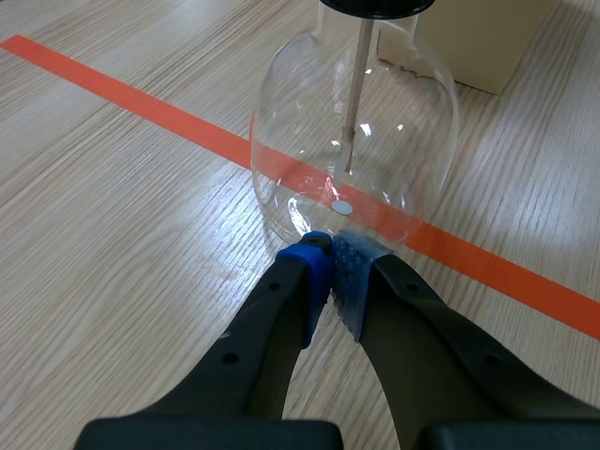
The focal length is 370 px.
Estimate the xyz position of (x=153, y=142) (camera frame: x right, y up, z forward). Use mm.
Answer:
(-97, 58, 238)

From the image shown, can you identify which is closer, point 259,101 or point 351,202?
point 351,202

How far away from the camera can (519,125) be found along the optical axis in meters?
0.249

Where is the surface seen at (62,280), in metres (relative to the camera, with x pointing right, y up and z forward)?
(-0.124, -0.025, 0.188)

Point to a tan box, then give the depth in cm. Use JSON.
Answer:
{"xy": [478, 42], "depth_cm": 24.3}

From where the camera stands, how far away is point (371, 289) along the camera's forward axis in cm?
11.9

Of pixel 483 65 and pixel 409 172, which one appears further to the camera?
pixel 483 65

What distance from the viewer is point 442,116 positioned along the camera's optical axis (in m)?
0.252

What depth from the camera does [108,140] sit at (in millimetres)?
240

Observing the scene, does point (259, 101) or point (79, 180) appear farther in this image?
point (259, 101)

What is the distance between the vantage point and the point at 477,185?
0.221m

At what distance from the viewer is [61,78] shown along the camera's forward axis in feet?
0.900

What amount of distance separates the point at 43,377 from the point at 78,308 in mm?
32

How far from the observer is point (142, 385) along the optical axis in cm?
16.2

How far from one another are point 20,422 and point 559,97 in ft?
1.215

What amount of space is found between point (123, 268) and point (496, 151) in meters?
0.234

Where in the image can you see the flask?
(356, 141)

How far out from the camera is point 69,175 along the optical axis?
0.735 feet

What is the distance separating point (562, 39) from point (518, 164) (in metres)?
0.158
